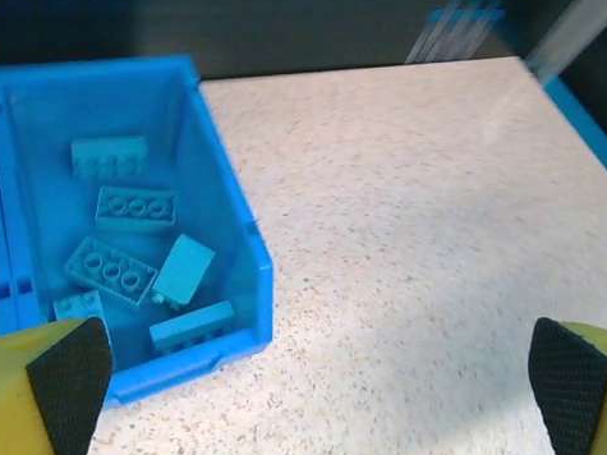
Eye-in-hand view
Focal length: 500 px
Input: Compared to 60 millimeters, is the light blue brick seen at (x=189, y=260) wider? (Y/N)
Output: N
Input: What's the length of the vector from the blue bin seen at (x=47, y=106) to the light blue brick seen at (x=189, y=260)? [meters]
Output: That's roughly 0.166 meters.
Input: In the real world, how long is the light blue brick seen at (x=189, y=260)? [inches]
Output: I'd say 2.1 inches.
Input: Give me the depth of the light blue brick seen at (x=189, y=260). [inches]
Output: 15.5 inches or so.
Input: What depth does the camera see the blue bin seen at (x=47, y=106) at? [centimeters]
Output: The blue bin seen at (x=47, y=106) sits about 39.2 centimeters away.
